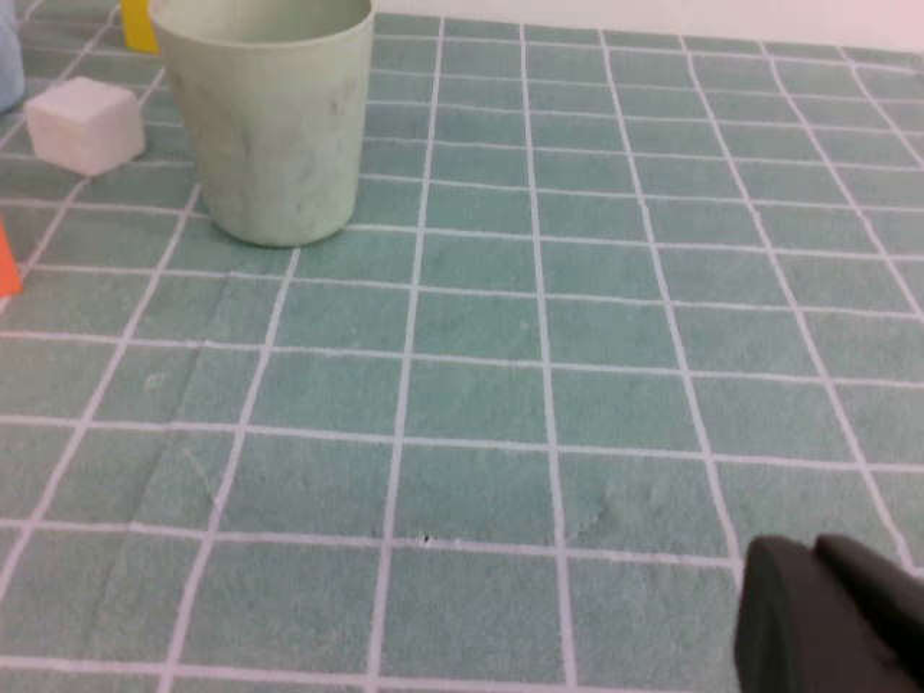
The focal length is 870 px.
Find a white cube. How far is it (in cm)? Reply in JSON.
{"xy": [84, 123], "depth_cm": 37.3}
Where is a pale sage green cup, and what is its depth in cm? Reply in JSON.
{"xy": [269, 116], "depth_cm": 30.7}
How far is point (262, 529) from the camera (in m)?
0.249
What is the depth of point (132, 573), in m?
0.235
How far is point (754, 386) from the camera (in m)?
0.310
